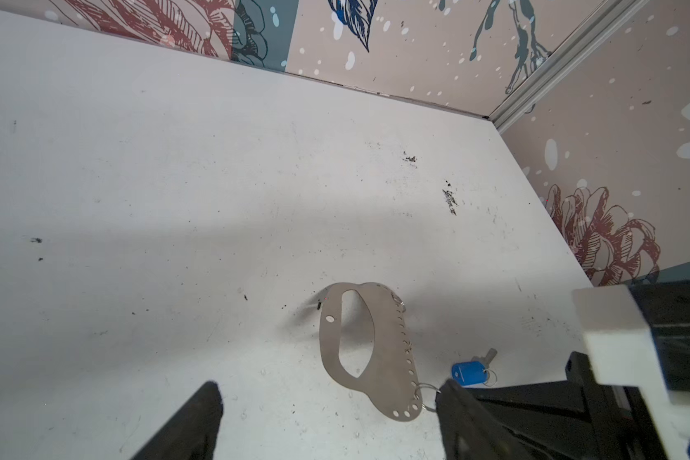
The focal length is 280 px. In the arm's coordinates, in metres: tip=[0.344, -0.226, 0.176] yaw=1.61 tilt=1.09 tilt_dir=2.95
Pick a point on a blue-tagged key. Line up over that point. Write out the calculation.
Blue-tagged key: pixel (468, 372)
Spot straight below the gripper: (245, 411)
Offset right in the picture ≈ 0.242 m
Offset up in the picture ≈ 0.039 m
Picture right, in the arm's axes = (cos(yaw), sin(yaw)) = (cos(1.61), sin(1.61)) = (-0.039, 0.999)
Picture up, in the arm's axes = (-sin(yaw), cos(yaw)) = (-0.999, -0.039)
Move = offset right × picture right + offset up × picture up = 0.242 × (-0.039, 0.999) + 0.039 × (-0.999, -0.039) = (-0.048, 0.240) m
Goal = tip + move = (0.344, -0.226) + (-0.048, 0.240) = (0.296, 0.014) m
Distance to move = √((-0.048)² + 0.240²) = 0.245 m
Lined up before moving (within 0.02 m)? 0.245 ≥ 0.02, so no
